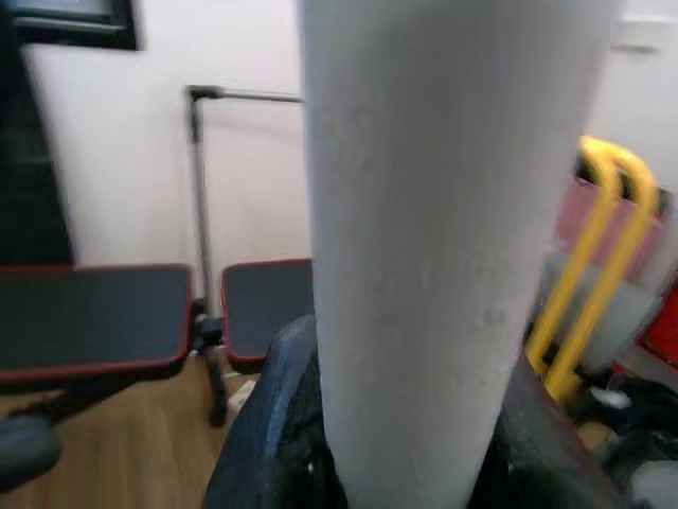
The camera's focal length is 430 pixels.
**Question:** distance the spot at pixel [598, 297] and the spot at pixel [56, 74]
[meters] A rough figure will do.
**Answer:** 1.25

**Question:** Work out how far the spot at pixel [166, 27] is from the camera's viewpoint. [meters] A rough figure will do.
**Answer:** 0.82

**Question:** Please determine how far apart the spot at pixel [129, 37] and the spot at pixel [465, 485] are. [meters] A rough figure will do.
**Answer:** 0.96

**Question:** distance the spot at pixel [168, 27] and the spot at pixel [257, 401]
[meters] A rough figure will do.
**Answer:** 0.94

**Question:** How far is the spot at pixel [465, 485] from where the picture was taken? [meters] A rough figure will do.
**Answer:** 0.07

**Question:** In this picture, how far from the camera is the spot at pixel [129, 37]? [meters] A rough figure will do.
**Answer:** 0.81

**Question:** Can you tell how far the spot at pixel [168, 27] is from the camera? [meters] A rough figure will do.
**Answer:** 0.82

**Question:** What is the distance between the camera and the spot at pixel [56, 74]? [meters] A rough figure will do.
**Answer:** 0.80

